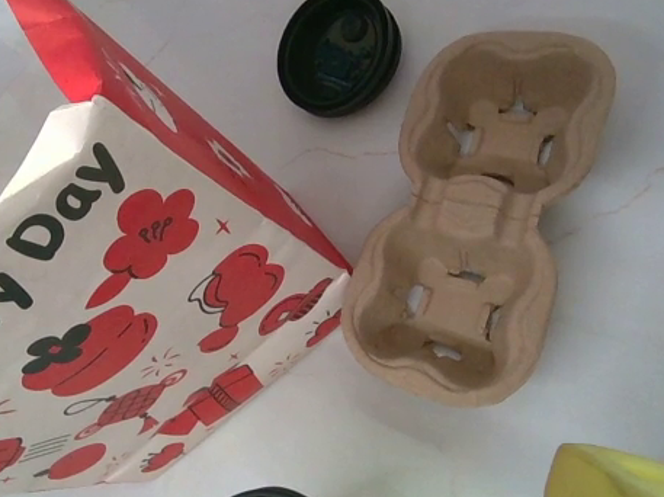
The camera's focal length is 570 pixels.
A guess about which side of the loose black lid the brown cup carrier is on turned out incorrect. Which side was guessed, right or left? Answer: left
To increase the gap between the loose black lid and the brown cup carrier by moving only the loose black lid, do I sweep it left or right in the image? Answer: left
